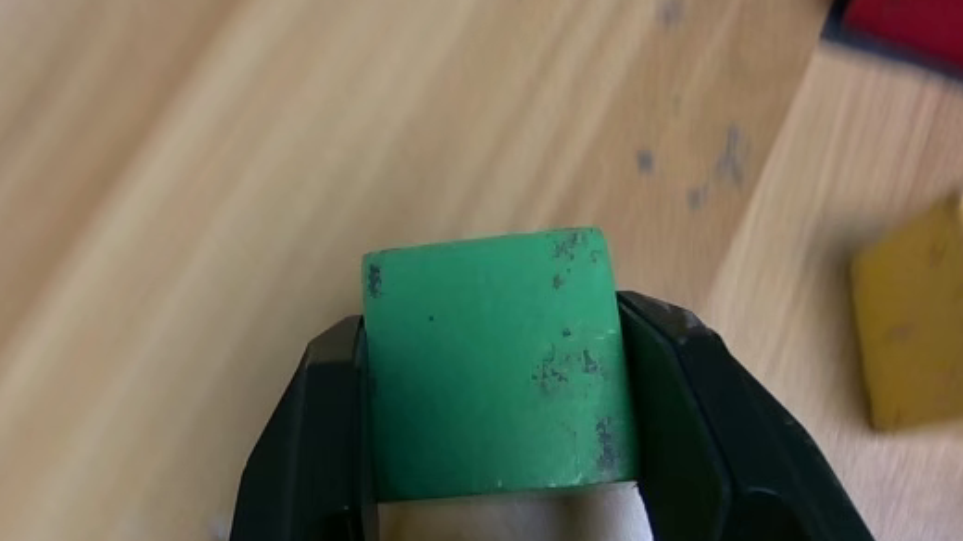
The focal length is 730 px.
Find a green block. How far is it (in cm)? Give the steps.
Pixel: (500, 395)
Endpoints: (482, 240), (509, 491)
Span in pixels = √((509 − 482)² + (491 − 240)²) = 252 px
Actual span ≈ 4.1 cm
Depth = focal length × actual span ÷ span in pixels = 730 × 4.1 ÷ 252 = 11.9 cm
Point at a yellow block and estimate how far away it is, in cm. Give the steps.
Pixel: (921, 288)
Endpoints: (920, 217), (920, 423)
Span in pixels = 423 − 217 = 206 px
Actual span ≈ 3.8 cm
Depth = focal length × actual span ÷ span in pixels = 730 × 3.8 ÷ 206 = 13.5 cm
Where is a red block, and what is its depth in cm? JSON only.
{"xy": [921, 0], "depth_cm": 16.4}
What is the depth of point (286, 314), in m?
0.172
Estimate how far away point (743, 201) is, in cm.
16.9
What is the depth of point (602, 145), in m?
0.178
